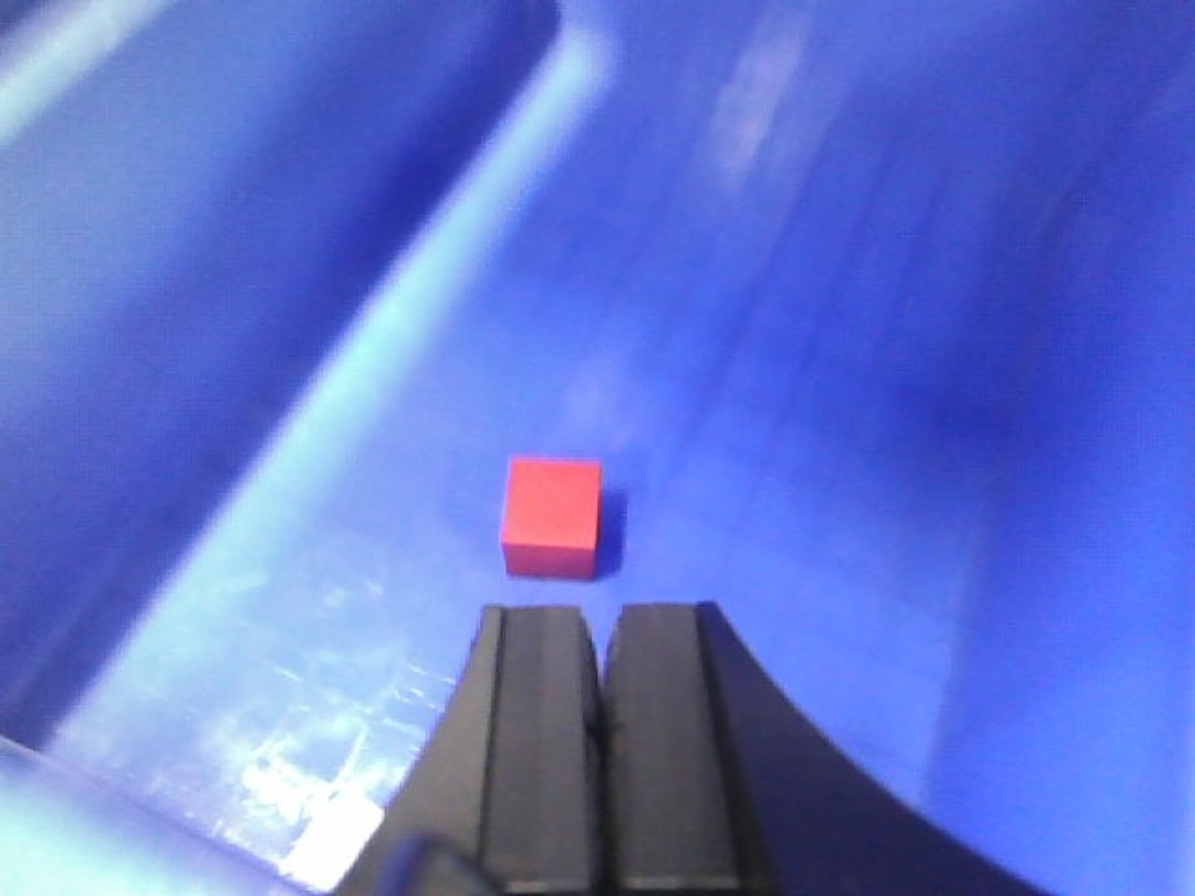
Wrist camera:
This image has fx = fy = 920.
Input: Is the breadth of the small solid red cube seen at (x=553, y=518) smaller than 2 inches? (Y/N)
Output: Y.
